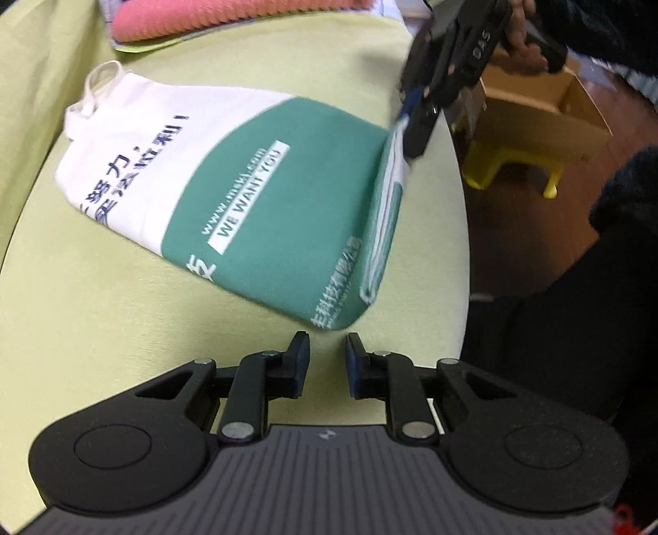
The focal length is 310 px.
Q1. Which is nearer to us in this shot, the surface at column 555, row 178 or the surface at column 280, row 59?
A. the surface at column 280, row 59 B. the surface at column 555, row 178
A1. A

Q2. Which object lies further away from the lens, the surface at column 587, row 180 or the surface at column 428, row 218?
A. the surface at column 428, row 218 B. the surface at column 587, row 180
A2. B

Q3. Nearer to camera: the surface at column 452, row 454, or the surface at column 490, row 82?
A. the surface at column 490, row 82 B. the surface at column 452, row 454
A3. B

